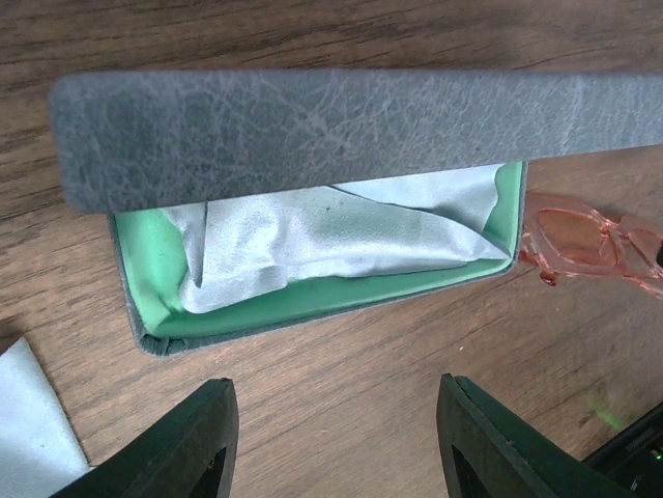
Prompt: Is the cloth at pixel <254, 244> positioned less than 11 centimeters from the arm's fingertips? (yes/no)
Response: Yes

